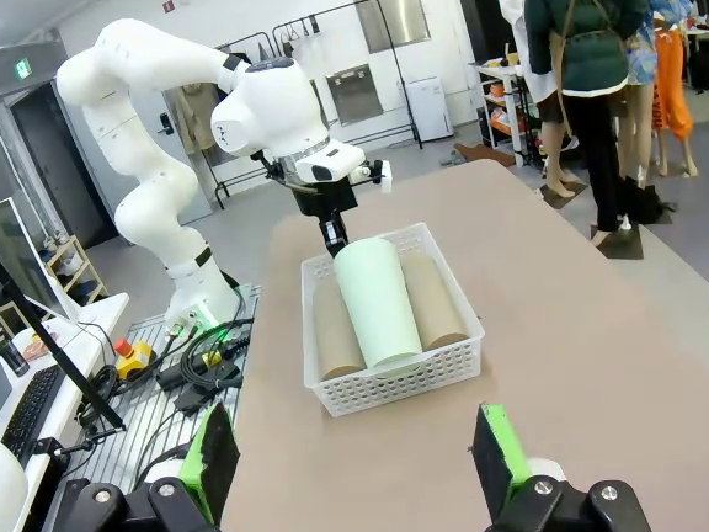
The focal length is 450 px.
> Depth difference? the spot at [24, 313] vs. the spot at [383, 517]. Roughly is fine. Answer in a sentence.
The camera's distance to the spot at [24, 313] is greater than its distance to the spot at [383, 517] by 175 millimeters.
> Depth difference? the spot at [270, 169] vs. the spot at [430, 325]. Roughly is fine. Answer in a sentence.
The camera's distance to the spot at [270, 169] is greater than its distance to the spot at [430, 325] by 94 millimeters.
> Depth difference? the spot at [235, 243] vs. the spot at [523, 409]. Roughly is fine. Answer in a sentence.
The camera's distance to the spot at [235, 243] is greater than its distance to the spot at [523, 409] by 2734 millimeters.
